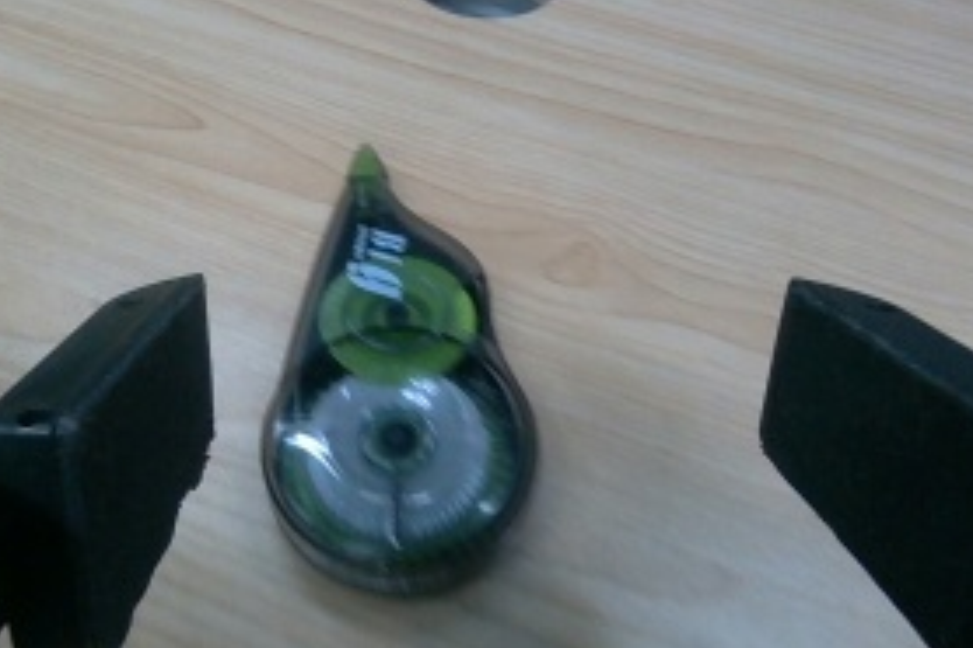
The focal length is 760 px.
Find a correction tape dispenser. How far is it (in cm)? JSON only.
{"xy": [400, 436], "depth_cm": 13.5}
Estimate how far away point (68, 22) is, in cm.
23.1
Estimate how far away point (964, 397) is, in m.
0.07
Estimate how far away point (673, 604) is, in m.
0.13
